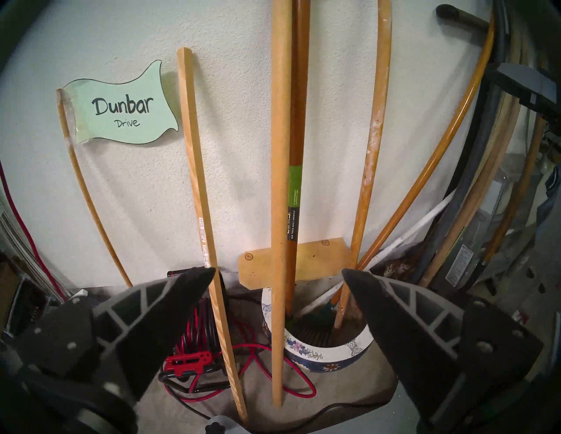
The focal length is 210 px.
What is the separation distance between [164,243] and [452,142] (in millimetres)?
941

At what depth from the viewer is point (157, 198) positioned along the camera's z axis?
20.62 inches

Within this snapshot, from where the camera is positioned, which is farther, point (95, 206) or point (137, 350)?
point (95, 206)

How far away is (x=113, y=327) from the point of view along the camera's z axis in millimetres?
61

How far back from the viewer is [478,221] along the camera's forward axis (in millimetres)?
655

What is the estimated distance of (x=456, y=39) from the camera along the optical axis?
37.0 centimetres

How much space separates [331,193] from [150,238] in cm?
56.0

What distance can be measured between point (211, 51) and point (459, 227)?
77.9 cm

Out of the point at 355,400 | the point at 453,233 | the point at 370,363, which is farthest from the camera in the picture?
the point at 370,363

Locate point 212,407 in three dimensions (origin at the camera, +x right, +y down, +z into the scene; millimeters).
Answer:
(-235, 659, 626)

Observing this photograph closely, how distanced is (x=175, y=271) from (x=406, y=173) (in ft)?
2.671

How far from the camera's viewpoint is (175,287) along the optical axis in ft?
0.281

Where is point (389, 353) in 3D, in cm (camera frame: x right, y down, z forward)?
(4.2, 5.2, 7.3)

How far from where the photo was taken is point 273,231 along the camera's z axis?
0.386m

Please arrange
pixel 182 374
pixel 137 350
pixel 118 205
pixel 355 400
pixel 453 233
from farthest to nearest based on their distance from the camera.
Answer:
pixel 355 400, pixel 453 233, pixel 118 205, pixel 182 374, pixel 137 350

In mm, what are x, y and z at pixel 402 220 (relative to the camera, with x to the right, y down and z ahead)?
(471, 11, 785)

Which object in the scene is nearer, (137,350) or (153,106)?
(137,350)

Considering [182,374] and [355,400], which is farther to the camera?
[355,400]

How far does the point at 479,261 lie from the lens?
26.43 inches

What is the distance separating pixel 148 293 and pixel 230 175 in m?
0.470

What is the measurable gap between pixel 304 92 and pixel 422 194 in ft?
1.963

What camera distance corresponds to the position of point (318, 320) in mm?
734

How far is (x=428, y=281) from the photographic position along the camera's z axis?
0.692 m
